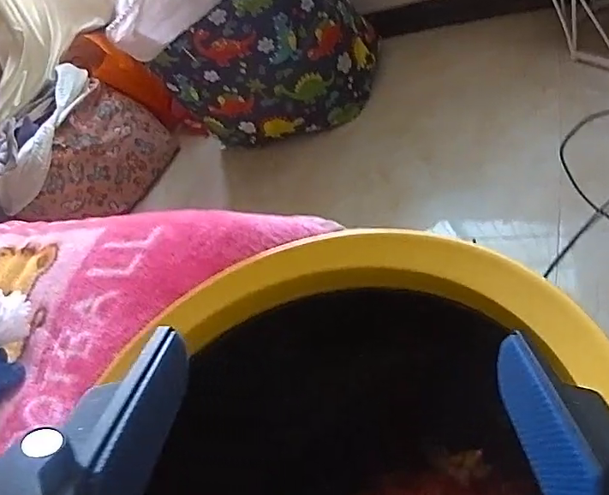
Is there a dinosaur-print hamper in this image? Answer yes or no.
yes
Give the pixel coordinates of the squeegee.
I can't find the squeegee in this picture.
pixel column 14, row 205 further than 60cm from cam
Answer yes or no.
yes
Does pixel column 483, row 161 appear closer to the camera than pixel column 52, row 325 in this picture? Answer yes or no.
no
